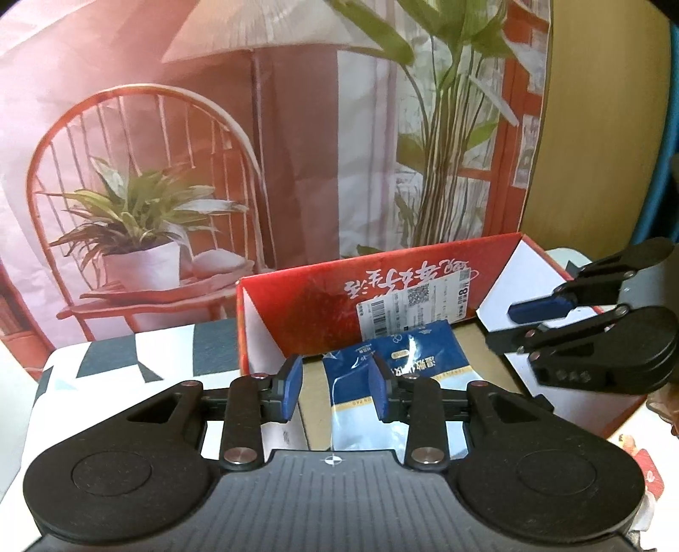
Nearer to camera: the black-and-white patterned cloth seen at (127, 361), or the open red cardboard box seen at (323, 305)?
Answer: open red cardboard box
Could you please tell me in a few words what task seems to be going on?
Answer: Handling a packet in a box
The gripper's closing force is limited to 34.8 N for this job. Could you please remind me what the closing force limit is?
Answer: The closing force limit is 34.8 N.
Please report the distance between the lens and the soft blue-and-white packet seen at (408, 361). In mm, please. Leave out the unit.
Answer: 273
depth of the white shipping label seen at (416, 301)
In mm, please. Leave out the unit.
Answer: 311
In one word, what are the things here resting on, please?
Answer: Cloth
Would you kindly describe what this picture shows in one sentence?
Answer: Black grippers with blue tips are near an open red box holding a blue-and-white packet, in front of a printed backdrop of a room with a chair and plants.
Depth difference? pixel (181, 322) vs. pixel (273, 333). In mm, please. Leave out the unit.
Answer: 233
